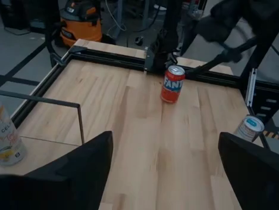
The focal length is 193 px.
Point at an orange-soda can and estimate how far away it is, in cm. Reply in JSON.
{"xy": [173, 85], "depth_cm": 63.0}
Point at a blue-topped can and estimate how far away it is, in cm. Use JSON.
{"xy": [250, 127], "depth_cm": 46.5}
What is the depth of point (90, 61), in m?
0.803
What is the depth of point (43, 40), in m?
2.586
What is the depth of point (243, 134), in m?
0.483
